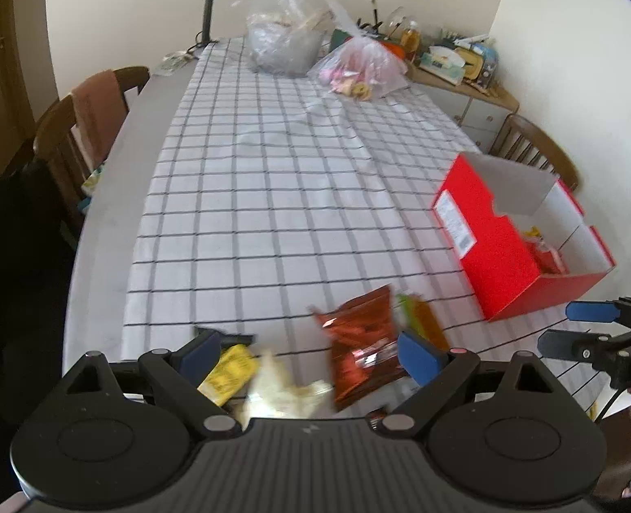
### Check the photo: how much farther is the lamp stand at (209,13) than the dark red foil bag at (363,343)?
40.8cm

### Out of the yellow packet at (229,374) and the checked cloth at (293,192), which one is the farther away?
the checked cloth

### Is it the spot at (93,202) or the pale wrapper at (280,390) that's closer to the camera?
the pale wrapper at (280,390)

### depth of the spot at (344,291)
33.4cm

